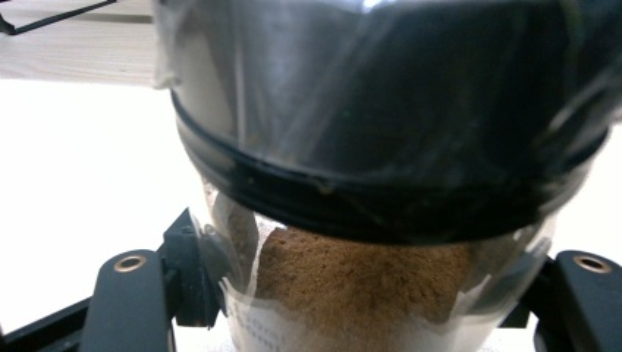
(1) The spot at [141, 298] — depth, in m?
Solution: I'd say 0.057m.
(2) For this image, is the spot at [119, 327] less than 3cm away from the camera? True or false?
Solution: False
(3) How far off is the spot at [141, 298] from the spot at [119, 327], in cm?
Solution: About 0.7cm apart.
